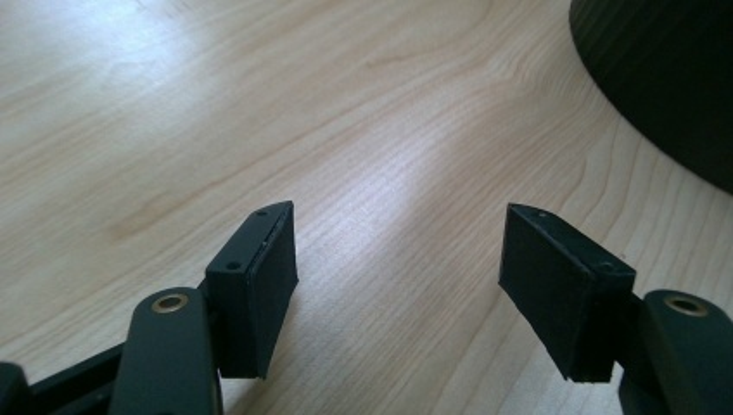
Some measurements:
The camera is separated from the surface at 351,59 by 7 in.
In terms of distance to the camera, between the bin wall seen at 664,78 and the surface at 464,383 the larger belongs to the bin wall seen at 664,78.
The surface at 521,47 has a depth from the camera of 7 in.
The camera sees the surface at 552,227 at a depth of 3 in.
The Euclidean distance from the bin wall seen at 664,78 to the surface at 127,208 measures 8 in.
